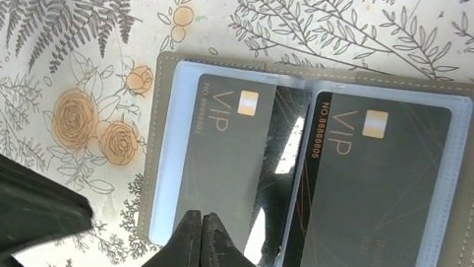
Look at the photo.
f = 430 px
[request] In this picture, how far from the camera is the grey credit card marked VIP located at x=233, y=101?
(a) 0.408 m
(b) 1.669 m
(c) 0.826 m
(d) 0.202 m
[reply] (d) 0.202 m
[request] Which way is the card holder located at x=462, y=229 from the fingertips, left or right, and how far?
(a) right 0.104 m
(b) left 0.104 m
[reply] (a) right 0.104 m
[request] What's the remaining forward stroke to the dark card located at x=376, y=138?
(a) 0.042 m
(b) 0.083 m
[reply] (a) 0.042 m
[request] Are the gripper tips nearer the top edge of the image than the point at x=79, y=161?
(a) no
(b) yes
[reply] (a) no
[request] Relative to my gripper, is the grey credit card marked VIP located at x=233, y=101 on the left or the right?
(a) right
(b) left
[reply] (a) right
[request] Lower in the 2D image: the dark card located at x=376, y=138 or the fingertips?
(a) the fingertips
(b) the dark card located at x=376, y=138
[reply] (a) the fingertips
